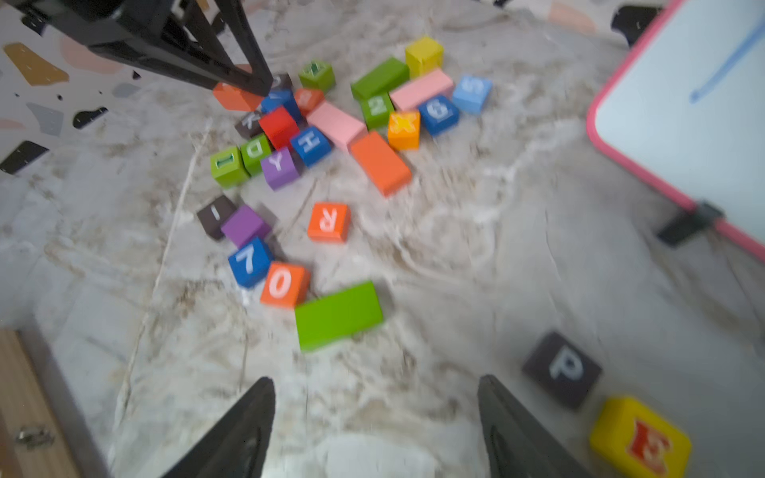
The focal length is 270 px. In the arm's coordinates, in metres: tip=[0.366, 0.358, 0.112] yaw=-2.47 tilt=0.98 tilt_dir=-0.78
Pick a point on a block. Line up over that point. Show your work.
Block: at (333, 317)
Where the gripper would land: (401, 394)
Offset right in the image ≈ -0.044 m
Offset up in the image ≈ 0.044 m
Image right, in the arm's axes = (cos(yaw), sin(yaw)) = (cos(-2.47), sin(-2.47)) = (-0.783, -0.622)
Image up, in the arm's axes = (-sin(yaw), cos(yaw)) = (0.622, -0.783)
Move = offset right * image right + offset up * image up = -0.044 * (-0.783, -0.622) + 0.044 * (0.622, -0.783) = (0.062, -0.007) m
New position = tip + move = (0.366, 0.358) + (0.062, -0.007) = (0.428, 0.351) m
Distance to move = sqrt(0.062^2 + (-0.007)^2) = 0.062 m
Already lined up (within 0.02 m)? 0.062 >= 0.02, so no
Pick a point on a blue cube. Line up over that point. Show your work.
Blue cube: at (471, 92)
Where the gripper would land: (401, 394)
Offset right in the image ≈ 0.077 m
Offset up in the image ≈ 0.239 m
Image right, in the arm's axes = (cos(yaw), sin(yaw)) = (cos(-2.47), sin(-2.47)) = (-0.783, -0.622)
Image up, in the arm's axes = (-sin(yaw), cos(yaw)) = (0.622, -0.783)
Move = offset right * image right + offset up * image up = 0.077 * (-0.783, -0.622) + 0.239 * (0.622, -0.783) = (0.088, -0.235) m
New position = tip + move = (0.366, 0.358) + (0.088, -0.235) = (0.454, 0.123) m
Distance to move = sqrt(0.088^2 + (-0.235)^2) = 0.251 m
Already lined up (within 0.02 m)? 0.251 >= 0.02, so no
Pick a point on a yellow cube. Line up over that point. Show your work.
Yellow cube: at (426, 50)
Where the gripper would land: (401, 394)
Offset right in the image ≈ 0.038 m
Offset up in the image ≈ 0.285 m
Image right, in the arm's axes = (cos(yaw), sin(yaw)) = (cos(-2.47), sin(-2.47)) = (-0.783, -0.622)
Image up, in the arm's axes = (-sin(yaw), cos(yaw)) = (0.622, -0.783)
Move = offset right * image right + offset up * image up = 0.038 * (-0.783, -0.622) + 0.285 * (0.622, -0.783) = (0.148, -0.247) m
New position = tip + move = (0.366, 0.358) + (0.148, -0.247) = (0.514, 0.111) m
Distance to move = sqrt(0.148^2 + (-0.247)^2) = 0.288 m
Already lined up (within 0.02 m)? 0.288 >= 0.02, so no
